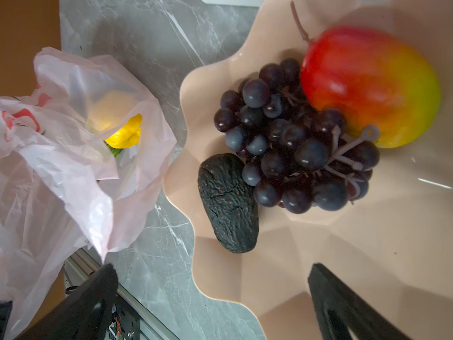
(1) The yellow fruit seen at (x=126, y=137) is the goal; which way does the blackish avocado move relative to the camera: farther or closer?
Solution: Farther.
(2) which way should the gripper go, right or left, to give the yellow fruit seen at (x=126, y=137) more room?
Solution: Right.
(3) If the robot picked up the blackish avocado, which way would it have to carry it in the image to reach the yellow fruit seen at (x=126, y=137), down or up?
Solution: Up.
